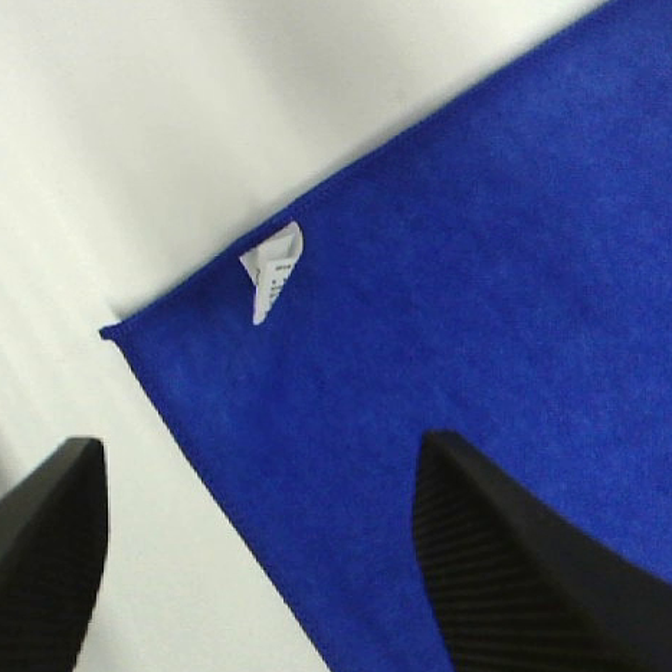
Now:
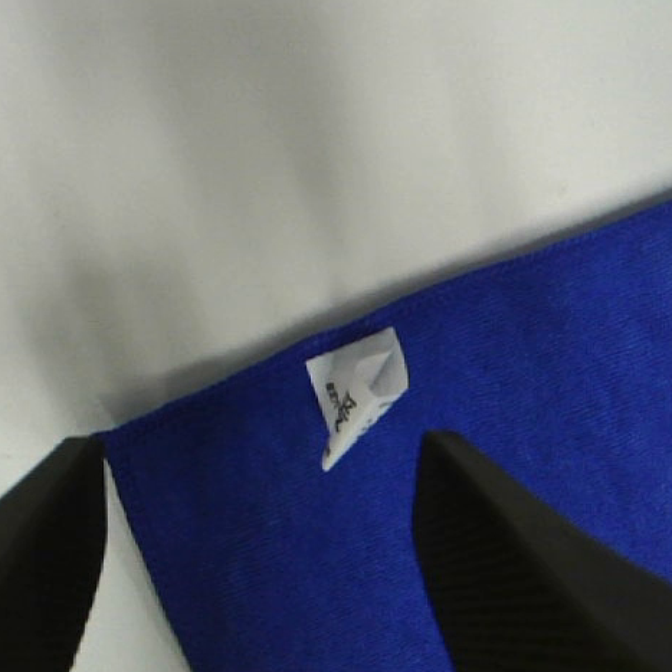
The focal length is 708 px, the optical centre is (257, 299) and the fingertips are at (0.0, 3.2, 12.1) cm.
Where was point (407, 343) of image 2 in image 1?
[308, 229]
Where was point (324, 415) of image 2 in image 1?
[257, 290]
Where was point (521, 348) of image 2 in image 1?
[395, 219]
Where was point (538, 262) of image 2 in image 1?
[391, 152]
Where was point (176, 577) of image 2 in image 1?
[185, 428]
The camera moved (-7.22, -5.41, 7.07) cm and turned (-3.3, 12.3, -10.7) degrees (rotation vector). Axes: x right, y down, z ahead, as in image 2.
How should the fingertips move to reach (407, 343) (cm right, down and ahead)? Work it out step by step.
Match in image 1: (308, 229)
Lens distortion: small
With the camera's turn undone = (308, 229) rotated by (3.3, -12.3, 10.7) degrees = (172, 184)
Disparity in x = 172 - 407 = -235 px
Pixels from centre = 172 - 257 = -85 px
Depth = (focal length · move right - pixels from centre · move ahead) / disparity = (708 · (-7.22) - (-85) · 7.07) / (-235) = (-5111.76 - (-600.95)) / (-235) = -4510.81 / (-235) = 19.2 cm
Right of the camera = (x - centre x) · depth / focal length = (407 - 257) · 19.2 / 708 = 4.1 cm
Down from the camera = (y - centre y) · depth / focal length = (343 - 299) · 19.2 / 708 = 1.2 cm
From the fingertips = (right, down, depth) - fingertips = (4.1, 1.2, 19.2) - (0.0, 3.2, 12.1) = (4.1, -2.0, 7.1) cm
Between the fingers? no
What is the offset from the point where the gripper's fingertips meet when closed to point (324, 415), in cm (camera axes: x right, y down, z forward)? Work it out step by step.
Match in image 1: (257, 290)
Lens distortion: small
With the camera's turn undone = (257, 290) rotated by (3.3, -12.3, 10.7) degrees = (109, 234)
Disparity in x = 109 - 324 = -215 px
Pixels from centre = 109 - 257 = -148 px
Depth = (focal length · move right - pixels from centre · move ahead) / disparity = (708 · (-7.22) - (-148) · 7.07) / (-215) = (-5111.76 - (-1046.36)) / (-215) = -4065.4 / (-215) = 18.9 cm
Right of the camera = (x - centre x) · depth / focal length = (324 - 257) · 18.9 / 708 = 1.8 cm
Down from the camera = (y - centre y) · depth / focal length = (415 - 299) · 18.9 / 708 = 3.1 cm
From the fingertips = (right, down, depth) - fingertips = (1.8, 3.1, 18.9) - (0.0, 3.2, 12.1) = (1.8, -0.1, 6.8) cm
Between the fingers? no
